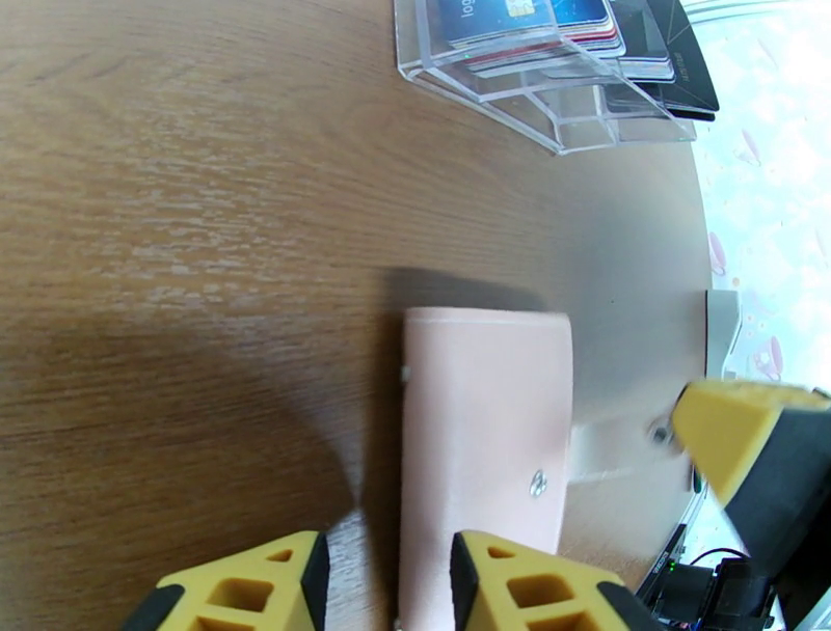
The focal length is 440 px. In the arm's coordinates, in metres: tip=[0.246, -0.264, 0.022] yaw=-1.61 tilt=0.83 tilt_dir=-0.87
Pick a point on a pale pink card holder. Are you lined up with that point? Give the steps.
Pale pink card holder: pixel (488, 373)
Spot straight below the gripper: (366, 521)
Gap right in the picture ≈ 0.024 m
Gap up in the picture ≈ 0.037 m
Picture right, in the arm's axes = (cos(yaw), sin(yaw)) = (cos(-1.61), sin(-1.61)) = (-0.039, -0.999)
Picture up, in the arm's axes = (-sin(yaw), cos(yaw)) = (0.999, -0.039)
Move = gap right × picture right + gap up × picture up = 0.024 × (-0.039, -0.999) + 0.037 × (0.999, -0.039) = (0.036, -0.025) m
New position = tip + move = (0.246, -0.264) + (0.036, -0.025) = (0.282, -0.289) m
Length of the move = √(0.036² + (-0.025)²) = 0.044 m
Lined up (within 0.02 m)? 0.044 ≥ 0.02, so no
